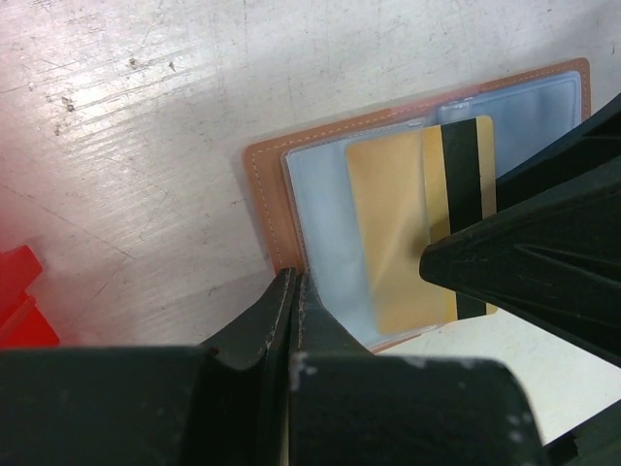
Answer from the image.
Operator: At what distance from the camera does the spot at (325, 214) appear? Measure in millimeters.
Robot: It's roughly 146 mm from the lens.
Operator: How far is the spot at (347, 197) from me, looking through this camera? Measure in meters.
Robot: About 0.146 m from the camera.
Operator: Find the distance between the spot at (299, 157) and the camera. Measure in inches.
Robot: 5.5 in.
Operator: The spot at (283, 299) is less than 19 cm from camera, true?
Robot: yes
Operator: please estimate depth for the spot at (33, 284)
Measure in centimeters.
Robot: Around 12.7 cm.
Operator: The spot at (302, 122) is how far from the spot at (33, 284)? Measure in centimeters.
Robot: Estimated: 10.8 cm.
